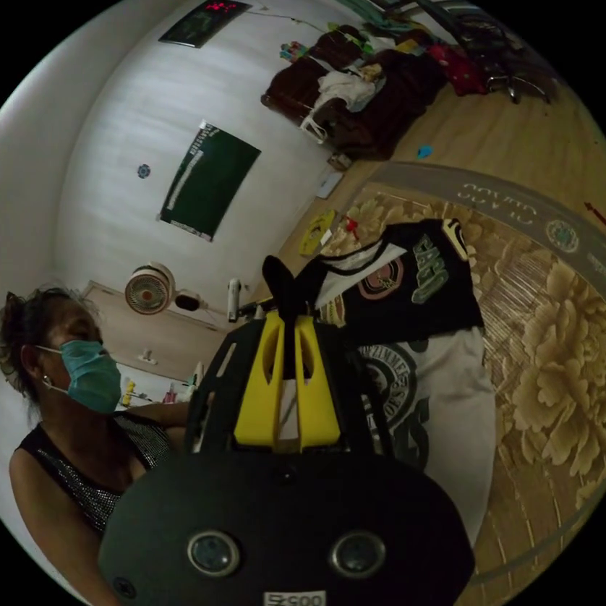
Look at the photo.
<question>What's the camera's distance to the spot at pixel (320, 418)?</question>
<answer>6.3 centimetres</answer>
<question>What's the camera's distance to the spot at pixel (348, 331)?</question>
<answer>53.2 centimetres</answer>
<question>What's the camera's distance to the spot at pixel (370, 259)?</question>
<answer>55.7 centimetres</answer>
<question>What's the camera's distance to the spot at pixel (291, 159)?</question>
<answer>205.7 centimetres</answer>
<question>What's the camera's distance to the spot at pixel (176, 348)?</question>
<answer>223.2 centimetres</answer>
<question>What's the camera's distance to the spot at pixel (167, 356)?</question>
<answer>206.4 centimetres</answer>
